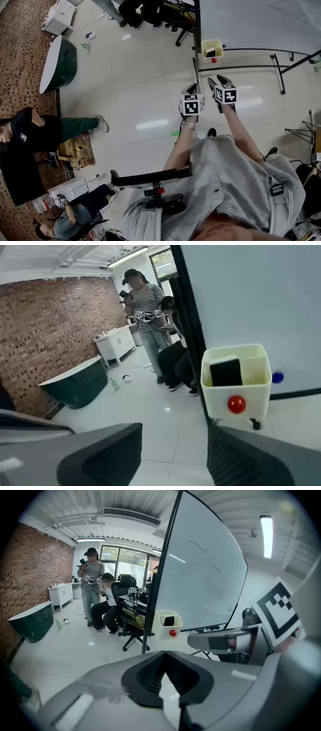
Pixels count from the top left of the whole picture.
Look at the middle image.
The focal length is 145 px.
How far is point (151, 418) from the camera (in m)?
1.505
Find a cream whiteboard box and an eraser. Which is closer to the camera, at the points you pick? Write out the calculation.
Cream whiteboard box: at (256, 391), depth ≈ 20.7 cm
Eraser: at (226, 372), depth ≈ 26.1 cm
Compare the depths: 20.7 < 26.1
Closer to the camera: cream whiteboard box
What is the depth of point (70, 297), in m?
2.563
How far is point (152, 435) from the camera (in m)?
1.294
